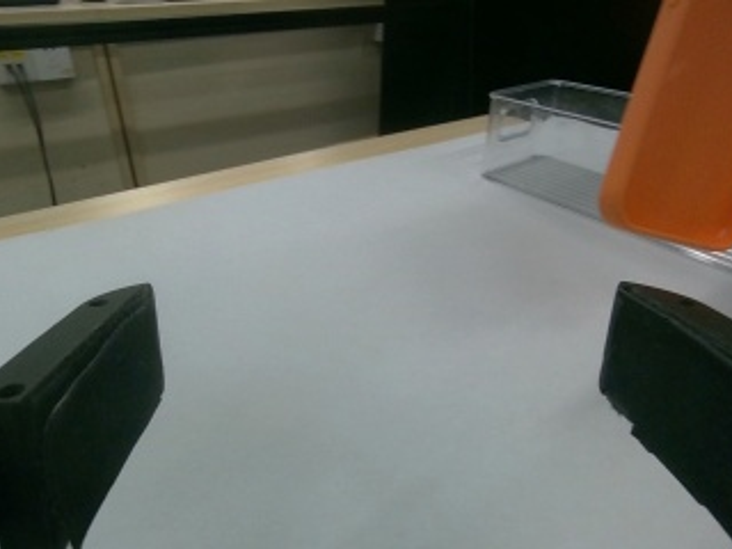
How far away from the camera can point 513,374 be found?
0.245 m

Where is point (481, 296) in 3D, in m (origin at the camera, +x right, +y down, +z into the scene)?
(0.068, 0.013, 0.300)

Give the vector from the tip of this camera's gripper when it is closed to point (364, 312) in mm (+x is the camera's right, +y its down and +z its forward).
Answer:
(-2, 14, 169)

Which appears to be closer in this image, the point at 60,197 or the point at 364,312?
the point at 364,312

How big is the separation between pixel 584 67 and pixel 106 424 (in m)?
1.380

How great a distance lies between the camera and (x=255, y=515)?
0.177 m

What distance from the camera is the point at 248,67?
151.7 centimetres

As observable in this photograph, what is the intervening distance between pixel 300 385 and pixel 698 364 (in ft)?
0.587

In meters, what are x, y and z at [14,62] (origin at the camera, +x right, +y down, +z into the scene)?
(-0.835, -0.504, 1.114)

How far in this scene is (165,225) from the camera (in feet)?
1.192

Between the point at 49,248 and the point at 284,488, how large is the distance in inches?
10.16

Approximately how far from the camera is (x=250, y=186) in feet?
1.400

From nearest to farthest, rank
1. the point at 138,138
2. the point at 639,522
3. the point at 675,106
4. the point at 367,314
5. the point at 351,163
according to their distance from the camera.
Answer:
1. the point at 639,522
2. the point at 675,106
3. the point at 367,314
4. the point at 351,163
5. the point at 138,138

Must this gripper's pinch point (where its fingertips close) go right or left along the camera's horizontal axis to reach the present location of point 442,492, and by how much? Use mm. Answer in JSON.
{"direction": "right", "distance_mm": 27}

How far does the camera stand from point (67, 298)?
28.3 centimetres

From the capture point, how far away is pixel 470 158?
0.499m

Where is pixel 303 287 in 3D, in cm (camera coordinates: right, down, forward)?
(-3.9, 0.8, 30.3)

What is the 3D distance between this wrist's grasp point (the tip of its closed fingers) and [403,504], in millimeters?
105

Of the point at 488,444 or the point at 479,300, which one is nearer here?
the point at 488,444

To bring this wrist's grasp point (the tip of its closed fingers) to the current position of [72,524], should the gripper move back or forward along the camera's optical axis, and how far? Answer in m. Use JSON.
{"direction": "back", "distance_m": 0.051}

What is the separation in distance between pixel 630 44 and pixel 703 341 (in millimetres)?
1291

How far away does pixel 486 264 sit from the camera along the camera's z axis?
333 millimetres

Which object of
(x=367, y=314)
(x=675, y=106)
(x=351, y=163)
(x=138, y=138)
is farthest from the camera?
(x=138, y=138)

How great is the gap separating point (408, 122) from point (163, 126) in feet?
2.437

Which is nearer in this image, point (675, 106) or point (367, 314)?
point (675, 106)

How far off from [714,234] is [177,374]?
254 mm

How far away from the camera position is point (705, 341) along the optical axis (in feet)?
0.254
